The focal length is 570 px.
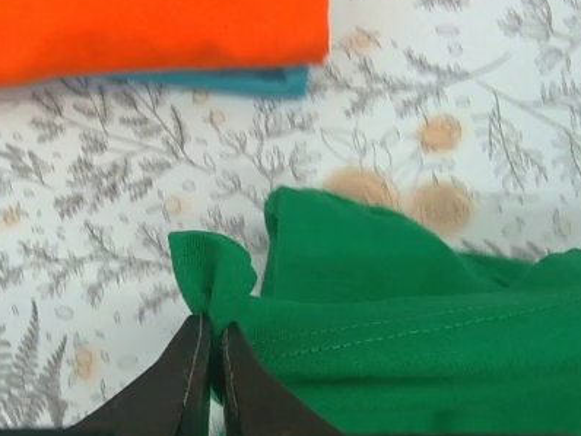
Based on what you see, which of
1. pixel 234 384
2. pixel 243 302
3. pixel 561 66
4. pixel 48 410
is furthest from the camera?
pixel 561 66

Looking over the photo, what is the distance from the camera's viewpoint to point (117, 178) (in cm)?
31.2

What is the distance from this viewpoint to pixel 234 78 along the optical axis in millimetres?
309

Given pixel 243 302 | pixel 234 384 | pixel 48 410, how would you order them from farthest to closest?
1. pixel 48 410
2. pixel 243 302
3. pixel 234 384

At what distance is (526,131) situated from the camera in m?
0.303

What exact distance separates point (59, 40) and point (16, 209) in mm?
97

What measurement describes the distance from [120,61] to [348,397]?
8.59 inches

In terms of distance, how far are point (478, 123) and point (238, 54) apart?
0.125 metres

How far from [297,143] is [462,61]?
9.5cm

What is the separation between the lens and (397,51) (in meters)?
0.321

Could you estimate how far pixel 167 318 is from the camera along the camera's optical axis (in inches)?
11.39

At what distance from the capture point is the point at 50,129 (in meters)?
0.324

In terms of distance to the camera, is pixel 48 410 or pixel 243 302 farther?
pixel 48 410

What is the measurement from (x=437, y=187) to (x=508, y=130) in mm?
46

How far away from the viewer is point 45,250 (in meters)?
0.304

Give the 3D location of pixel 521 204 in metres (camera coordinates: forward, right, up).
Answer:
(0.293, 0.111, 0.006)

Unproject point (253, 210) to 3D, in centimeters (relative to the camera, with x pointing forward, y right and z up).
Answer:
(30.2, -2.0, 0.4)

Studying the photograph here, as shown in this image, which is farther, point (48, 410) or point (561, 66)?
point (561, 66)

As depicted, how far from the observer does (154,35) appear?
0.288 m

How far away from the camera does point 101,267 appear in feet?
0.981

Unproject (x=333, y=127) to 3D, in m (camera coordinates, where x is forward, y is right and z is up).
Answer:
(0.311, 0.022, 0.047)

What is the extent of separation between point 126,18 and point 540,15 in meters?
0.213
